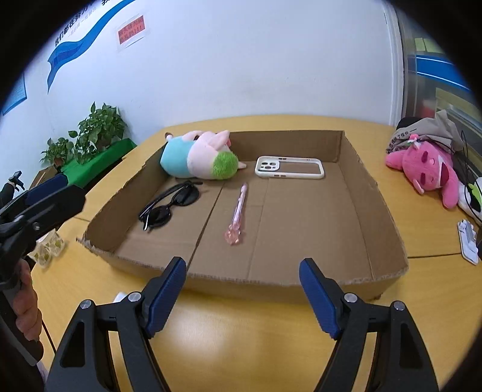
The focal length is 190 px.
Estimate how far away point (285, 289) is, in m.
0.146
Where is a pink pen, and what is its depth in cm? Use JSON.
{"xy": [233, 233], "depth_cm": 28.0}
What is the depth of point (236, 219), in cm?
29.6
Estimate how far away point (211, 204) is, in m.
0.339
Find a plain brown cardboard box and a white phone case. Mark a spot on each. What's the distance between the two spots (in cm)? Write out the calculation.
Plain brown cardboard box: at (337, 221), depth ≈ 26.6 cm
White phone case: at (268, 166), depth ≈ 39.6 cm
Offset across the image ≈ 14.6 cm
Depth offset = 39.6 - 26.6 = 13.0 cm
Straight-line distance = √(offset across the image² + depth offset²) = √(14.6² + 13.0²) = 19.5 cm
